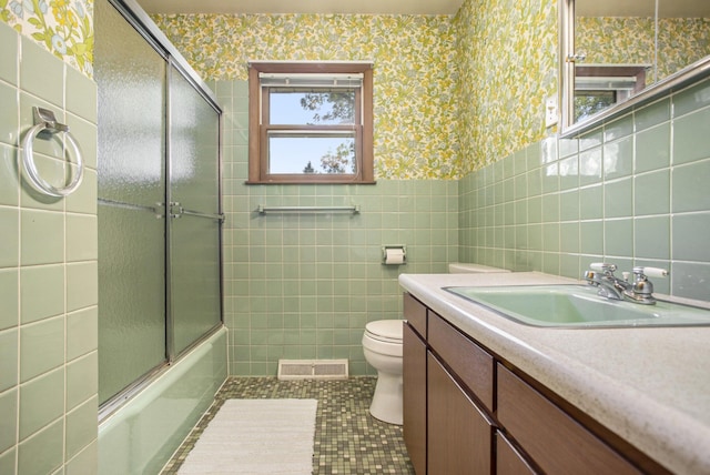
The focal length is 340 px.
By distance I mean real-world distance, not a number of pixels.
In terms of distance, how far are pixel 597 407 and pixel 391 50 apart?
98.5 inches

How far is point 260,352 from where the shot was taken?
2.35 m

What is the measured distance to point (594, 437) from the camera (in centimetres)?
41

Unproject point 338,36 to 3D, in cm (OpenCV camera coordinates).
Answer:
(-11, -141, 236)

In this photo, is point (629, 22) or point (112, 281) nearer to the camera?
point (629, 22)

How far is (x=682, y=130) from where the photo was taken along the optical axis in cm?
81

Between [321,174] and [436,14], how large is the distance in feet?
4.53

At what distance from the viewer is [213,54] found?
2.36 metres

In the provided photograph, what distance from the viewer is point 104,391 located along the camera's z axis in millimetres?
1151

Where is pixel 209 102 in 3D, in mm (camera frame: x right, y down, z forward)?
(-943, -871, 2174)

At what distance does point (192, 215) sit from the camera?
1897mm

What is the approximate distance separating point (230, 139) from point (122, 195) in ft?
3.98

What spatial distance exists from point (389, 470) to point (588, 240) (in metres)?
1.19

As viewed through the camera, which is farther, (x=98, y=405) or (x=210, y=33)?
(x=210, y=33)

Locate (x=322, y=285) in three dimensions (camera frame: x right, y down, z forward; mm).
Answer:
(-230, 340, 2369)

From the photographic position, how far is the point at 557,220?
1288mm

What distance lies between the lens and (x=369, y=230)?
238 cm

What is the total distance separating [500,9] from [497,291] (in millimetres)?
1550

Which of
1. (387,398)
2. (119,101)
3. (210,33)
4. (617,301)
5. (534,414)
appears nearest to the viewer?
(534,414)

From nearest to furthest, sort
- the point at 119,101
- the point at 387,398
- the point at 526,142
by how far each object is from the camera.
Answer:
the point at 119,101 → the point at 526,142 → the point at 387,398

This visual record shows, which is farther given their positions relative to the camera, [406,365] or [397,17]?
[397,17]

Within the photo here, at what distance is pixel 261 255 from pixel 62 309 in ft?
4.94

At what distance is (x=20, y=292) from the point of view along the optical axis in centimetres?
75
